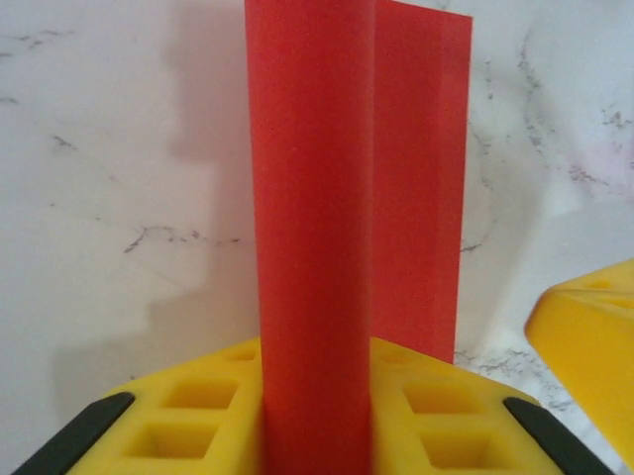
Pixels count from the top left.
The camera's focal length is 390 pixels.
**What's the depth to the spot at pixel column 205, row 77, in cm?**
8 centimeters.

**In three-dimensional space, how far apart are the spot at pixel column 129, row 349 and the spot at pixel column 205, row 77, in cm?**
6 centimeters.

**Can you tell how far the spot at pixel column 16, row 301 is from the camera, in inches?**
3 inches.

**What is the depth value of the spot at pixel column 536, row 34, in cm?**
13 centimeters.

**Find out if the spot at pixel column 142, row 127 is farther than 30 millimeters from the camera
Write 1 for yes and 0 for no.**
1

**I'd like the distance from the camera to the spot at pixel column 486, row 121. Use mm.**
122 millimeters.

